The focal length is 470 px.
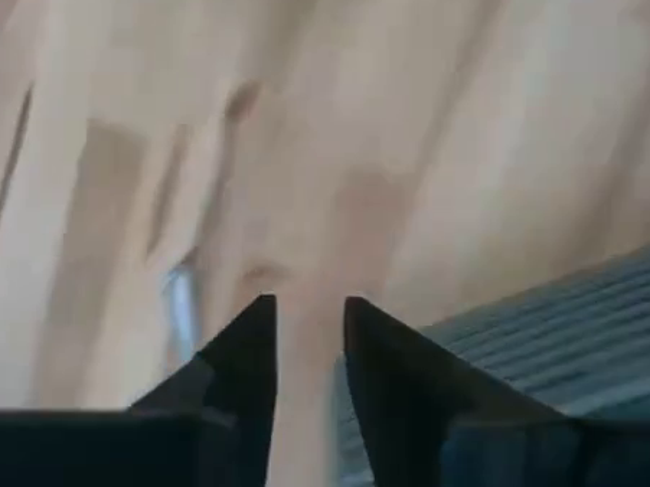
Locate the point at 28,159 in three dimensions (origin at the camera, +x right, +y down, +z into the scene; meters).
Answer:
(-0.207, -0.059, 0.302)

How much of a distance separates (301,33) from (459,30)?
97 mm

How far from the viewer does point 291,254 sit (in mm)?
322

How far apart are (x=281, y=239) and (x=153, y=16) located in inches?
6.63

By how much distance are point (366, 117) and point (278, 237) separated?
9.8 centimetres

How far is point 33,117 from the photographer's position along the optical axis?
0.297m

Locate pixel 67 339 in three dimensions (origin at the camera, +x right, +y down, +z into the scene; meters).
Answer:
(-0.193, 0.072, 0.330)

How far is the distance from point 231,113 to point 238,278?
0.370 feet

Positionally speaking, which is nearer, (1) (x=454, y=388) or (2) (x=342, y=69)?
(1) (x=454, y=388)

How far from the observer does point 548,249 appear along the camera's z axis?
0.327m

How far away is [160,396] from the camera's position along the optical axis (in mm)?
60

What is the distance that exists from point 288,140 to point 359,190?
0.188ft

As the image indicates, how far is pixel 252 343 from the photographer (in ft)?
0.255

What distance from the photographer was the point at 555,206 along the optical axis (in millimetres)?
321

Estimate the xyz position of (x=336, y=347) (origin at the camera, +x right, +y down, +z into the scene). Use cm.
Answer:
(0.7, 7.4, 33.6)

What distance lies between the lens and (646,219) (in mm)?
325

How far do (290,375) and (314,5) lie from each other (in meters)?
0.250

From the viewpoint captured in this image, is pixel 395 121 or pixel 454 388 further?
pixel 395 121

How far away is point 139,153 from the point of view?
0.305m

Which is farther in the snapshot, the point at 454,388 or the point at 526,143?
the point at 526,143

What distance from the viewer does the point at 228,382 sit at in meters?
0.065
